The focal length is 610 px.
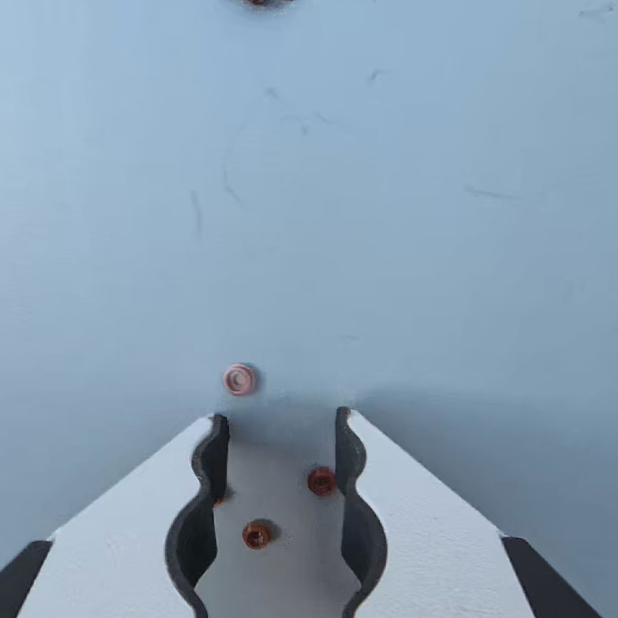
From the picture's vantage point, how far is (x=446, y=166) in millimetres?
147

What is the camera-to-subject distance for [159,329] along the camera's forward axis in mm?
148

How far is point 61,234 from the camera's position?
144 mm

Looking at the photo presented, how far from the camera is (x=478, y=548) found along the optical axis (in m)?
0.087

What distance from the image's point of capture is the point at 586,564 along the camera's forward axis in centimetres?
16.4

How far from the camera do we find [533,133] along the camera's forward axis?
14.7 centimetres

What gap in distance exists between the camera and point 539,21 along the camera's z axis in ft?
0.471
